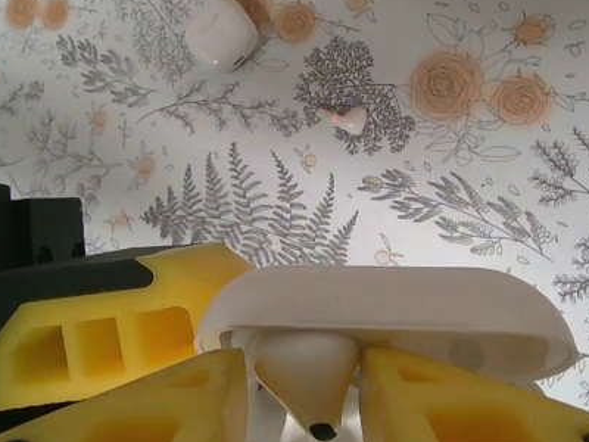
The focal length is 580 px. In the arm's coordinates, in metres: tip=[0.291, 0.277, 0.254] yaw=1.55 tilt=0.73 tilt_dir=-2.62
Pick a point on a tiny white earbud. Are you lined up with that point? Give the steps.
Tiny white earbud: pixel (352, 121)
Going straight down, the gripper lands at: (303, 373)
Error right in the picture ≈ -0.068 m, after correcting for the viewing angle (in raw pixels, the point is right of the landing spot)
Error up in the picture ≈ 0.097 m
Picture right, in the arm's axes = (cos(yaw), sin(yaw)) = (cos(1.55), sin(1.55)) = (0.021, 1.000)
Picture up, in the arm's axes = (-sin(yaw), cos(yaw)) = (-1.000, 0.021)
Move = error right · picture right + error up · picture up = -0.068 · (0.021, 1.000) + 0.097 · (-1.000, 0.021) = (-0.098, -0.066) m
Goal = tip + move = (0.291, 0.277) + (-0.098, -0.066) = (0.193, 0.211) m
Distance to move = √((-0.098)² + (-0.066)²) = 0.118 m
Lined up (within 0.02 m)? 0.118 ≥ 0.02, so no
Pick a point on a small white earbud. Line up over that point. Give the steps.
Small white earbud: pixel (221, 36)
Going straight down, the gripper lands at: (303, 373)
Error right in the picture ≈ -0.147 m
Error up in the picture ≈ 0.157 m
Picture right, in the arm's axes = (cos(yaw), sin(yaw)) = (cos(1.55), sin(1.55)) = (0.021, 1.000)
Picture up, in the arm's axes = (-sin(yaw), cos(yaw)) = (-1.000, 0.021)
Move = error right · picture right + error up · picture up = -0.147 · (0.021, 1.000) + 0.157 · (-1.000, 0.021) = (-0.160, -0.144) m
Goal = tip + move = (0.291, 0.277) + (-0.160, -0.144) = (0.131, 0.133) m
Distance to move = √((-0.160)² + (-0.144)²) = 0.215 m
Already lined up (within 0.02 m)? 0.215 ≥ 0.02, so no
